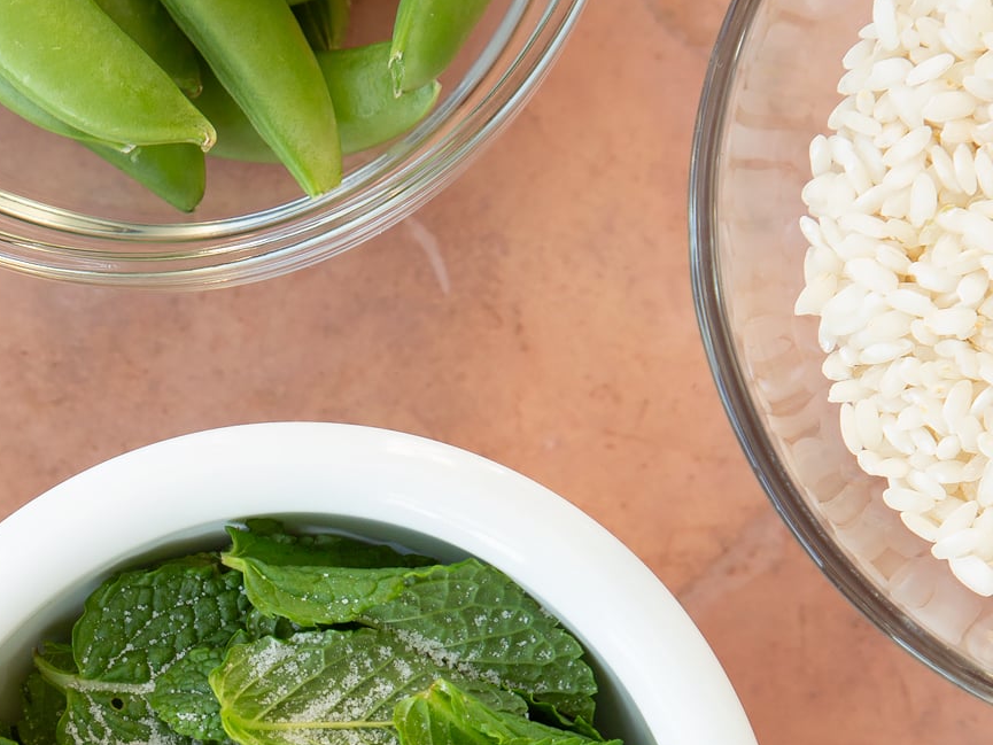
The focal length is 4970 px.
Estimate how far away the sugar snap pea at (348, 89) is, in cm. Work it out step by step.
Edges: (205, 116), (439, 84)
Actual span: about 3.3 cm
Span in pixels = sqrt((439 - 205)^2 + (116 - 84)^2) = 236 px
Depth = focal length * actual span / span in pixels = 4970 * 3.3 / 236 = 69.5 cm
